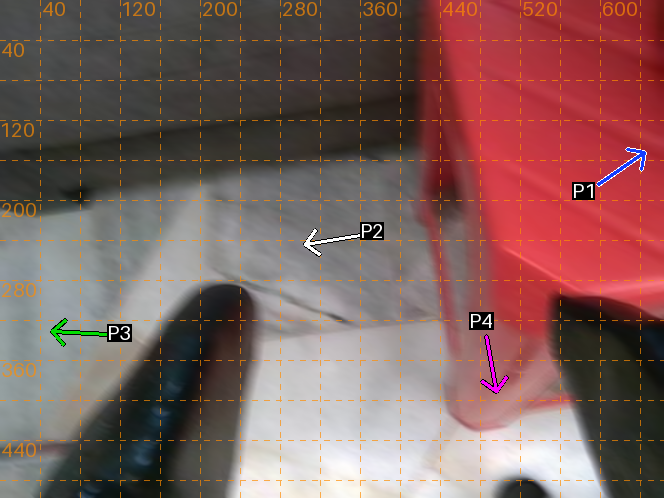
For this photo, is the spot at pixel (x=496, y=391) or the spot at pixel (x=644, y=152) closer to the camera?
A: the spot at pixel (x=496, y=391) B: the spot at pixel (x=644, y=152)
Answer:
B
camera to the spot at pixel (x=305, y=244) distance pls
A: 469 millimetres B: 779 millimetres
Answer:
B
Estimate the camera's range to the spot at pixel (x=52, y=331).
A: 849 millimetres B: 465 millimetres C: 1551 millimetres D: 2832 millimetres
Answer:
A
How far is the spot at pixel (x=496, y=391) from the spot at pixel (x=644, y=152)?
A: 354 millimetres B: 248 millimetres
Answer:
B
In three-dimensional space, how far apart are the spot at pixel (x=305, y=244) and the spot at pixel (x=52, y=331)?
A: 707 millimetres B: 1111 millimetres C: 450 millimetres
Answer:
C
